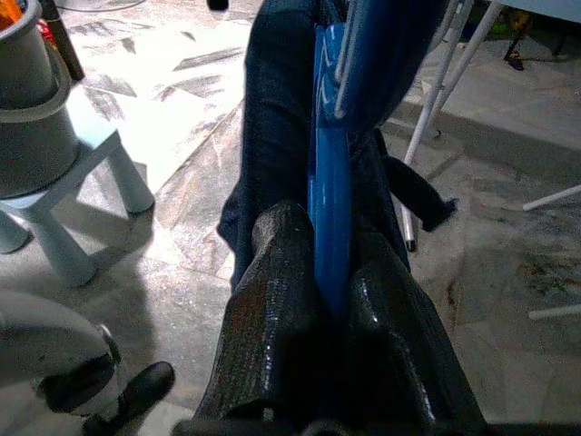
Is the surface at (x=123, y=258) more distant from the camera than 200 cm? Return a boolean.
false
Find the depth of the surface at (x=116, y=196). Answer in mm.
1065 mm
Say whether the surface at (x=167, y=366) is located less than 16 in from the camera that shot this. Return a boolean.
false
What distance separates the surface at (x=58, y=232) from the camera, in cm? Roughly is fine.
81 cm
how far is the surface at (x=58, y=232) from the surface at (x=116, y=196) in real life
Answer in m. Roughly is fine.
0.27 m
